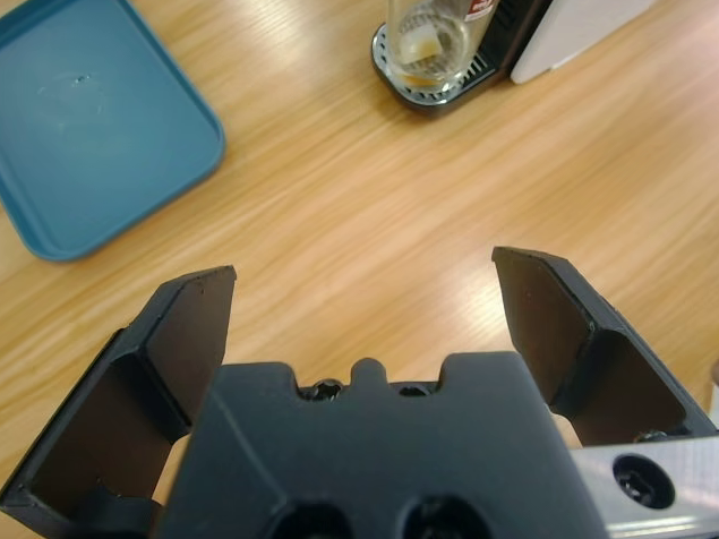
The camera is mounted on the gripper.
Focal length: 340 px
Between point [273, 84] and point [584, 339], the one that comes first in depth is point [584, 339].
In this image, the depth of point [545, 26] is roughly 231 millimetres.
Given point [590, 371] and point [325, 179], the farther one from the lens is point [325, 179].
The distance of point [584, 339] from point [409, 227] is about 199 millimetres.
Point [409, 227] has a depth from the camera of 265 millimetres.
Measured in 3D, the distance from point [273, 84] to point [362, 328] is 214 millimetres.
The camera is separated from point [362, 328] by 248 millimetres.
